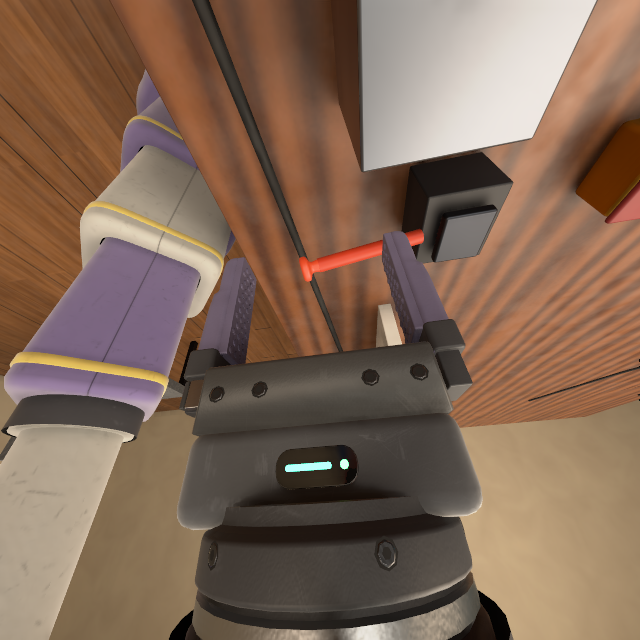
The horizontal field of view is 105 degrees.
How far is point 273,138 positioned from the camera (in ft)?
0.822

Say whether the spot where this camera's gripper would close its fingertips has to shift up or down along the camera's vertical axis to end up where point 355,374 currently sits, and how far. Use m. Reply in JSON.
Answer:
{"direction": "down", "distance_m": 0.047}

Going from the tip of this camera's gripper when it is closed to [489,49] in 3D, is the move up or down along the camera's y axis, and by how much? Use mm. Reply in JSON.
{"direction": "up", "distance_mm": 90}

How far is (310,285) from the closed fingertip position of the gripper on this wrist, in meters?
0.308

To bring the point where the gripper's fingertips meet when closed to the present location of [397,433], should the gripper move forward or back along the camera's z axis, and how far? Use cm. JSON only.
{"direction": "back", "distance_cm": 6.9}

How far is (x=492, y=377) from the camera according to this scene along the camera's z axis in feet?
2.869

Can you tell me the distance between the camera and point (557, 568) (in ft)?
6.946

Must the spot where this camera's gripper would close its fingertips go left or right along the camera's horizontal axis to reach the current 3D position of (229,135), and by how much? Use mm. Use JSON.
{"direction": "left", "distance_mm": 89}

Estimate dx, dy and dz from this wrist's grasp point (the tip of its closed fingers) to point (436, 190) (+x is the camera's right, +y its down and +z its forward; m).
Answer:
(0.119, -0.097, 0.117)

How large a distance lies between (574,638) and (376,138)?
3706 mm

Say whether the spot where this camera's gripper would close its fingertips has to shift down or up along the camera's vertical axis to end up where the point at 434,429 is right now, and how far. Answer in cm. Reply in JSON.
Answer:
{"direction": "down", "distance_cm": 5.8}

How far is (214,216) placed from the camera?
473mm

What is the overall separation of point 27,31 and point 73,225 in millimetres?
682

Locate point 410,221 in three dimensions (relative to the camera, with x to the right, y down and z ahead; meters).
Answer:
(0.113, -0.123, 0.302)

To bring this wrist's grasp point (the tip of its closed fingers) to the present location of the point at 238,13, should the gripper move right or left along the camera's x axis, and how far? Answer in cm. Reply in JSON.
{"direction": "left", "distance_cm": 5.9}

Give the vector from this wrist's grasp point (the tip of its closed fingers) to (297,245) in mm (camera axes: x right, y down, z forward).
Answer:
(-30, -75, 225)

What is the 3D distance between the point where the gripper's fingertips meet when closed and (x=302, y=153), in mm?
202

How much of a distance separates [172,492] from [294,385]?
3959mm

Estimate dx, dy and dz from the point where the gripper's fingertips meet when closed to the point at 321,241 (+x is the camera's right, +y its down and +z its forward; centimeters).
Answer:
(0.5, -8.3, 23.1)

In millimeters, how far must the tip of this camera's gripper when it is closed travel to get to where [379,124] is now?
81
